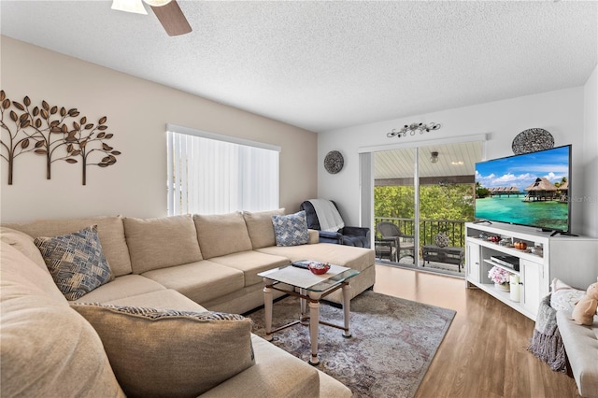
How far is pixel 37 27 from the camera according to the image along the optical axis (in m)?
2.05

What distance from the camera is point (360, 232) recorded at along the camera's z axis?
4.60 metres

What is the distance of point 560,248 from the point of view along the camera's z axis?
7.80 ft

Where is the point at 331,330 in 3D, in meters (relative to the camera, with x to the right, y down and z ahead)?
(0.29, 1.18, 2.43)

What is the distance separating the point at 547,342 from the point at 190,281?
9.05 ft

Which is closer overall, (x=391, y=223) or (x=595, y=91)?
(x=595, y=91)

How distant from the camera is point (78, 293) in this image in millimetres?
1837

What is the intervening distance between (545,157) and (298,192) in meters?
3.44

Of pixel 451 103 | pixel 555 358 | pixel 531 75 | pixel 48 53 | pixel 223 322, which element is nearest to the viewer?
pixel 223 322

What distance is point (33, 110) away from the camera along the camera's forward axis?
227 cm

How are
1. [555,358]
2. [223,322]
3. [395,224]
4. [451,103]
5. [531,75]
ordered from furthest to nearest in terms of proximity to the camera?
[395,224] → [451,103] → [531,75] → [555,358] → [223,322]

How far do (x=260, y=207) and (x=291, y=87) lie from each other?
1.94 m

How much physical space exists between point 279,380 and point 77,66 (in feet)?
10.3

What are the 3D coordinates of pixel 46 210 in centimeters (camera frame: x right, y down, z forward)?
(-220, 10, 236)

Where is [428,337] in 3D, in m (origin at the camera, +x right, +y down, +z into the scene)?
(1.10, 1.18, 2.31)

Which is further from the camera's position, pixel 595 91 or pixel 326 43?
pixel 595 91

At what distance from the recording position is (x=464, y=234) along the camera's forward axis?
157 inches

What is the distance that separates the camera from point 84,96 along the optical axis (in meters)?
2.55

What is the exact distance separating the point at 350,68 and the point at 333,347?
255cm

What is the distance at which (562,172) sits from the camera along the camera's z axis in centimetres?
251

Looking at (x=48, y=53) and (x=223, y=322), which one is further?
(x=48, y=53)

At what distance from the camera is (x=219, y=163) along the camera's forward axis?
3732 mm

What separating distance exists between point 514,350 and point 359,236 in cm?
251
